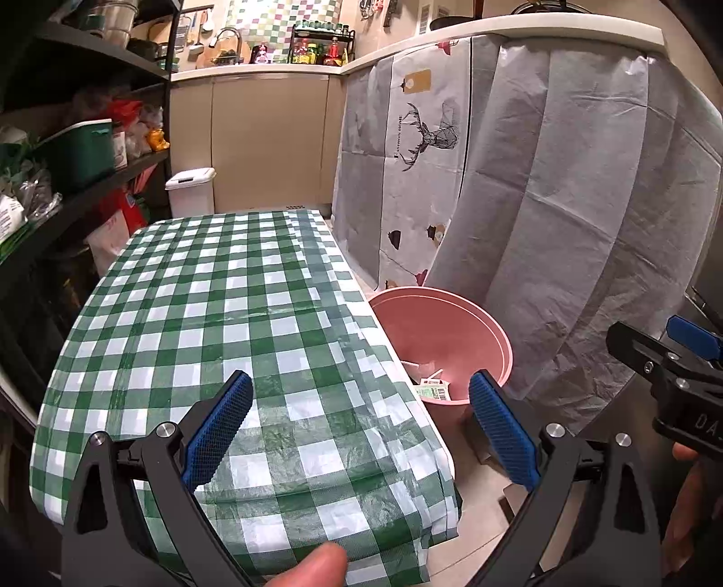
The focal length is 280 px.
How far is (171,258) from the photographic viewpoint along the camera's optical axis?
0.432 metres

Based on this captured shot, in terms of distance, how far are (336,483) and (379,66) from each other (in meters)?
1.028

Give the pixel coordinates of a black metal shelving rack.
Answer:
[92,193]

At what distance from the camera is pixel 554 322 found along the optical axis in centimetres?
34.4

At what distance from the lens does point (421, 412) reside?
0.247 m

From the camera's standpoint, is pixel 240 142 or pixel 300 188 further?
pixel 300 188

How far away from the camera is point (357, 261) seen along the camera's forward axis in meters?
1.101

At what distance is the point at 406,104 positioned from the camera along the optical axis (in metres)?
0.596

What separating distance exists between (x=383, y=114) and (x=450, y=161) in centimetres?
33.9

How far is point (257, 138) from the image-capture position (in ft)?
3.565

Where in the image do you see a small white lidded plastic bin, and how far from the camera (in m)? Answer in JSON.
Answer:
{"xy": [190, 192], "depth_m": 0.898}

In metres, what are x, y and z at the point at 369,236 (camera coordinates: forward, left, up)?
(0.955, -0.026, 0.201)

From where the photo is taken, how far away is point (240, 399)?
0.097 meters

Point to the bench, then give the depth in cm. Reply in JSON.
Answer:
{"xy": [217, 343], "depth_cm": 29.3}

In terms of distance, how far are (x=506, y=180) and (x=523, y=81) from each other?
19.1 cm

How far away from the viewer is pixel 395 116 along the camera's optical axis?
655 millimetres

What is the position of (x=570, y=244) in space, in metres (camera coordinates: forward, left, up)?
(0.313, -0.299, 0.072)

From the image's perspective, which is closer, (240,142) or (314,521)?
(314,521)

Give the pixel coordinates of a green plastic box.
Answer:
[82, 154]

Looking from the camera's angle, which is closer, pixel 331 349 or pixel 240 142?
pixel 331 349

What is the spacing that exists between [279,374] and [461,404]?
0.212 m
